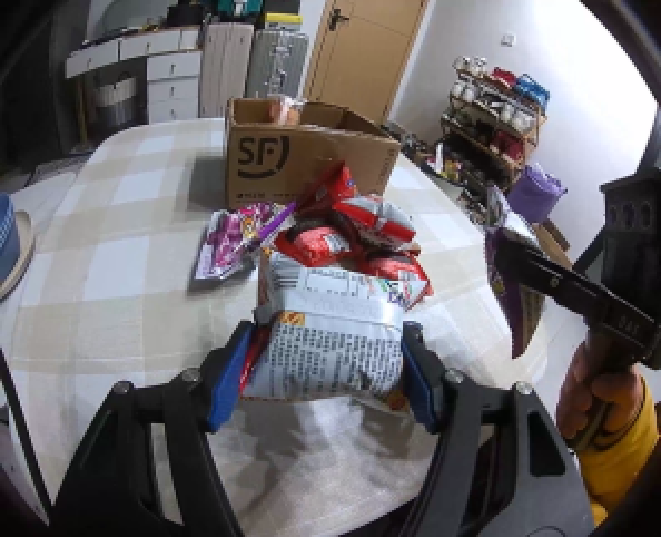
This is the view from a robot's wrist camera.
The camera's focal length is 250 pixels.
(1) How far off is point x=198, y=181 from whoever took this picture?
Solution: It's roughly 31.6 cm from the lens.
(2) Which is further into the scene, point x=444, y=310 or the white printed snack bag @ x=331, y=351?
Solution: That's point x=444, y=310.
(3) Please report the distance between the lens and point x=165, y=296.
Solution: Somewhere near 19.5 cm.
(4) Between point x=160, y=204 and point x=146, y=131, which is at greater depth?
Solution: Point x=146, y=131 is the more distant one.
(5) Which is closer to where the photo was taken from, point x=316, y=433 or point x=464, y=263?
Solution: The nearer one is point x=316, y=433.
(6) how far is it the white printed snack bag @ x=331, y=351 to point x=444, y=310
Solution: About 21.7 cm, straight-line.
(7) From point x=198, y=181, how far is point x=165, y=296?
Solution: Close to 18.9 cm.
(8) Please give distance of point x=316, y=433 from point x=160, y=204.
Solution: Around 30.3 cm, point to point.
